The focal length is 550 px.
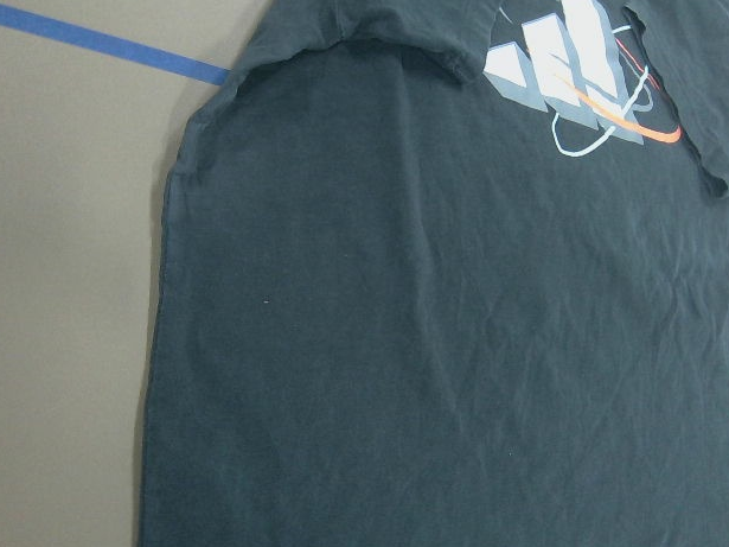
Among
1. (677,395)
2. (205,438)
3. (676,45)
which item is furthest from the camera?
(676,45)

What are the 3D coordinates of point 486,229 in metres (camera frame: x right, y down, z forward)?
(0.080, -0.029, 0.363)

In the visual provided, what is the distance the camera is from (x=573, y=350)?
38.9cm

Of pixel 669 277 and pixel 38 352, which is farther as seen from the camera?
pixel 669 277

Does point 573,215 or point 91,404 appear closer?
point 91,404

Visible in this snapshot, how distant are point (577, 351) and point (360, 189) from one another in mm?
198

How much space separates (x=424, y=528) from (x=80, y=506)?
0.610ft

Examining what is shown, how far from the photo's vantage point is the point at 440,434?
33.3 cm

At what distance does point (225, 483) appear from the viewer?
27.3 cm

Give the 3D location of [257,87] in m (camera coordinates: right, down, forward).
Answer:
(-0.058, -0.101, 0.301)

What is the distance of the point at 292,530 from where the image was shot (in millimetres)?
287

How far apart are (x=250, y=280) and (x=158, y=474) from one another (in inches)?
4.05

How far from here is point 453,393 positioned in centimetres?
34.0

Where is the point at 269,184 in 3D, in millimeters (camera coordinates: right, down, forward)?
(-51, -48, 299)

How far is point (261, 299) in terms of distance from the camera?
29.1 centimetres

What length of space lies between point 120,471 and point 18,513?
4.2 cm

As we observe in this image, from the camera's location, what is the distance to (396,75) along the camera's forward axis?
33.9 centimetres

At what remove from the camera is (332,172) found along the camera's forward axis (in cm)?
31.6

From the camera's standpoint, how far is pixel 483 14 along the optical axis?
373 mm

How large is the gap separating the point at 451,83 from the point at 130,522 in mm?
309

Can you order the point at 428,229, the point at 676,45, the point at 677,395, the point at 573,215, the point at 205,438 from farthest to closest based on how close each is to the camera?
the point at 676,45 > the point at 677,395 > the point at 573,215 > the point at 428,229 > the point at 205,438

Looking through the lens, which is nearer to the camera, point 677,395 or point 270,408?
point 270,408

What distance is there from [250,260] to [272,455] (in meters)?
0.10
